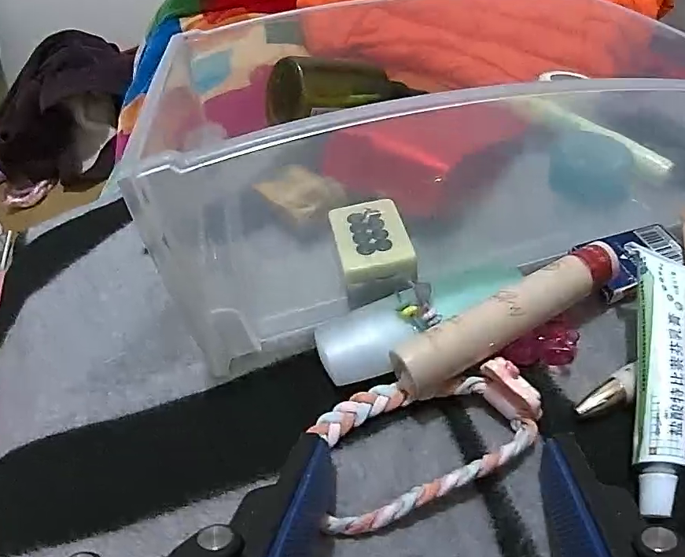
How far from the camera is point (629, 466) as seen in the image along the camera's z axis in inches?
4.27

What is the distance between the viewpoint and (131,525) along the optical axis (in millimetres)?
118

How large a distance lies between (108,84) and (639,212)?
0.861 metres

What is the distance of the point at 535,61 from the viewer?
0.890 feet

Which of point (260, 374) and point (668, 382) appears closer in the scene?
point (668, 382)

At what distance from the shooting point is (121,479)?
129 millimetres

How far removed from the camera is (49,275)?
0.216 metres

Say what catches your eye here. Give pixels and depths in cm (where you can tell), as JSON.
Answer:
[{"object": "mahjong tile", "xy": [372, 239], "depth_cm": 14.0}, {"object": "white tube", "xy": [661, 382], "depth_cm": 10.5}, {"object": "clear plastic bin", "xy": [437, 146]}, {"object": "cardboard roll", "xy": [500, 319], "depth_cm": 13.0}, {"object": "green glass bottle", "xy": [319, 87]}, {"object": "braided pink cord", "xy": [444, 489]}]

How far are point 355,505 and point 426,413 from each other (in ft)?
0.112

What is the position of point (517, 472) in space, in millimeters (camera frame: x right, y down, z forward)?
(46, 52, 115)

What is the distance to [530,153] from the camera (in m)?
0.132

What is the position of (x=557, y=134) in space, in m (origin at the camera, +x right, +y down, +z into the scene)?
(0.062, -0.045, 0.129)

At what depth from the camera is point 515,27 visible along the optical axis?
9.98 inches

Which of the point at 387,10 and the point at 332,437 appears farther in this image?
the point at 387,10

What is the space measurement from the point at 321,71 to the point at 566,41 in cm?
16.9

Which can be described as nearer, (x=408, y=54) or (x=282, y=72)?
(x=282, y=72)

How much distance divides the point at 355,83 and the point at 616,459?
199 millimetres

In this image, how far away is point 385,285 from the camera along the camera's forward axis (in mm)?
154
